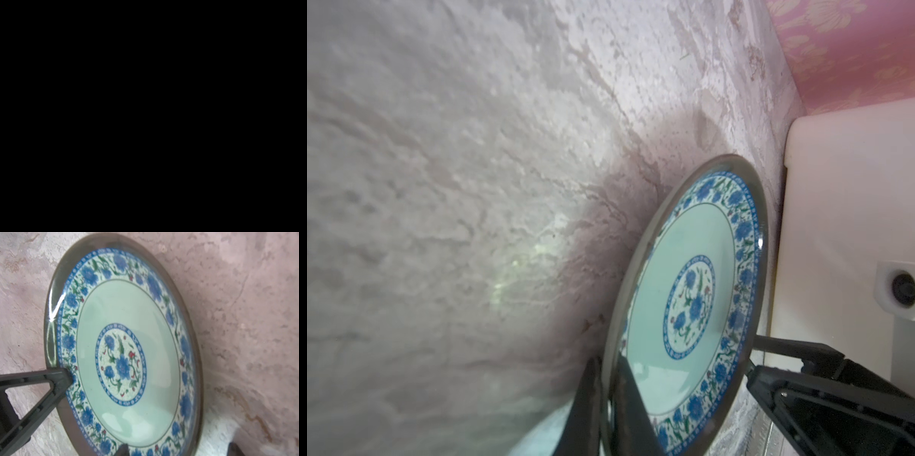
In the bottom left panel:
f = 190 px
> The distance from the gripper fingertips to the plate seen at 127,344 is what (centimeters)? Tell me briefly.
Right now, the plate seen at 127,344 is 6.7 cm from the gripper tips.
